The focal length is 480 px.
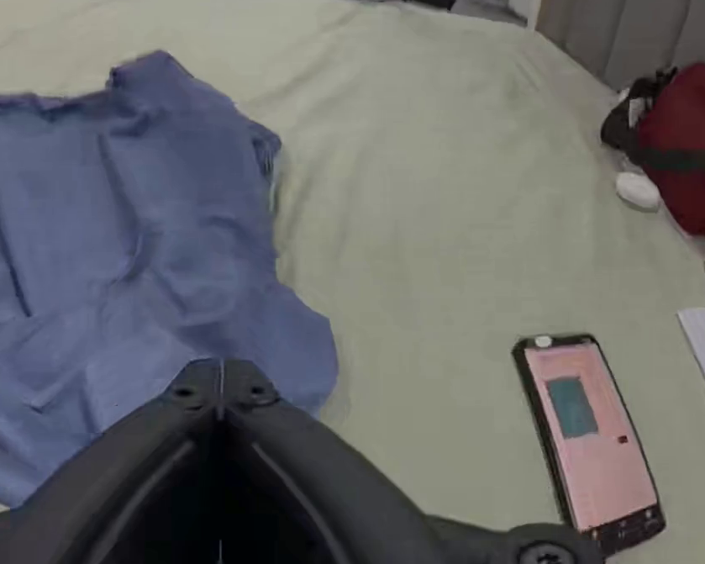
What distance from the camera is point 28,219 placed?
0.307m

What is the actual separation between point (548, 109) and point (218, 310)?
0.590m

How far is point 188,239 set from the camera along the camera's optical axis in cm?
33.0

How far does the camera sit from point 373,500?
0.078 m

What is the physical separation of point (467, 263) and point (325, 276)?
0.407 ft

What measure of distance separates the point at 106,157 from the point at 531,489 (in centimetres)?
41.6

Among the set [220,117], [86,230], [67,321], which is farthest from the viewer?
[220,117]

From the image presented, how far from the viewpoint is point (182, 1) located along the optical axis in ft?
2.452

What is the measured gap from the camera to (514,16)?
9.108ft

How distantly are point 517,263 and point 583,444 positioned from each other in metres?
0.167

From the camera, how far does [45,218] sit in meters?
0.312

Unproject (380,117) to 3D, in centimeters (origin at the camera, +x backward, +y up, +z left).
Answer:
(-54.1, 19.0, -3.7)

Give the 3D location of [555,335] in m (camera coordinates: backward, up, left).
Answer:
(-0.360, -0.047, -0.158)

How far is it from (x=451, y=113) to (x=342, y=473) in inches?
22.61

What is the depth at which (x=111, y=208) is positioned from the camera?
13.50 inches

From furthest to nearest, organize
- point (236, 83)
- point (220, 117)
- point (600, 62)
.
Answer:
point (600, 62)
point (236, 83)
point (220, 117)

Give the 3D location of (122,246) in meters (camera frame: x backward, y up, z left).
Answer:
(-0.321, 0.021, 0.167)

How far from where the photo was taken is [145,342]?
0.898 feet

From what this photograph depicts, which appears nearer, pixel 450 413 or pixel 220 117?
pixel 450 413

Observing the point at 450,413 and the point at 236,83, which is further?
the point at 236,83

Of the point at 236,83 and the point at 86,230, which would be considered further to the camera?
the point at 236,83

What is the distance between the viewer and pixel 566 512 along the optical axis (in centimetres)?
26.4

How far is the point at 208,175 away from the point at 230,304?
0.131 metres
